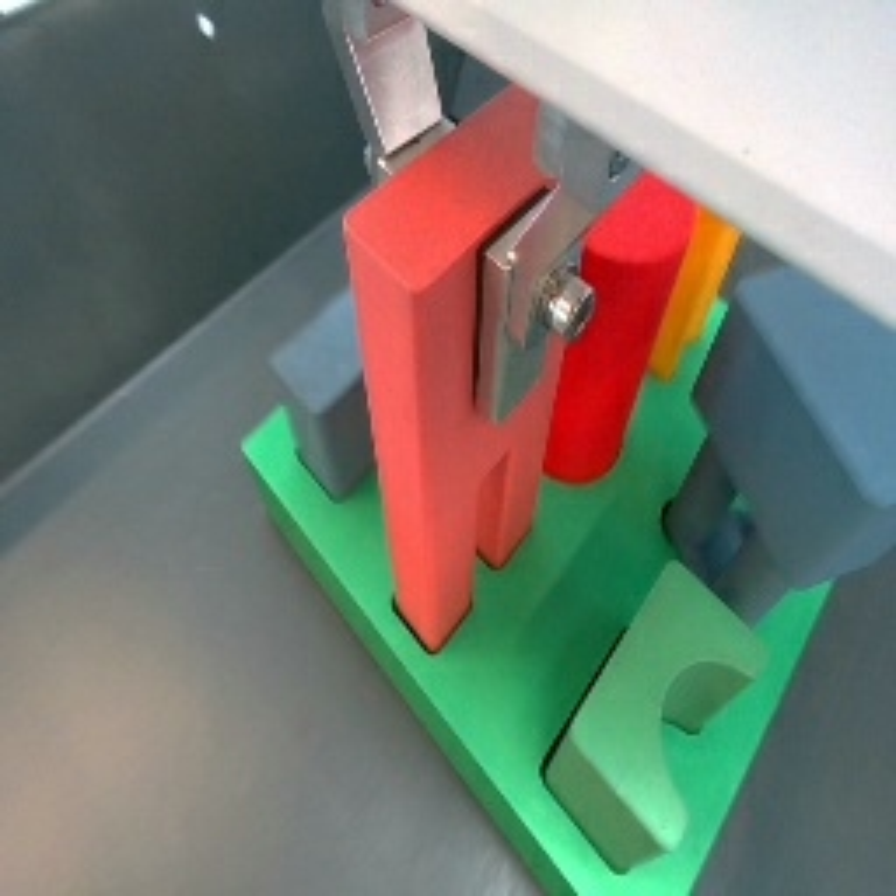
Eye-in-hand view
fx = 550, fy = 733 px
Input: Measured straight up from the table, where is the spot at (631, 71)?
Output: Roughly 9.1 in
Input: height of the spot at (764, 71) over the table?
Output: Roughly 9.2 in
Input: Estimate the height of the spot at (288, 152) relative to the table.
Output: Roughly 1.8 in
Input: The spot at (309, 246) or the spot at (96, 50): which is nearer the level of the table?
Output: The spot at (309, 246)
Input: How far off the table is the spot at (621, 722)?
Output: Roughly 4.0 in
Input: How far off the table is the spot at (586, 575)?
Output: Roughly 2.0 in
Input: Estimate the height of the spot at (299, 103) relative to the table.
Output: Roughly 2.5 in
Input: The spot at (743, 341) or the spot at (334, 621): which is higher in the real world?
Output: The spot at (743, 341)
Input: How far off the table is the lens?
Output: Roughly 10.5 in
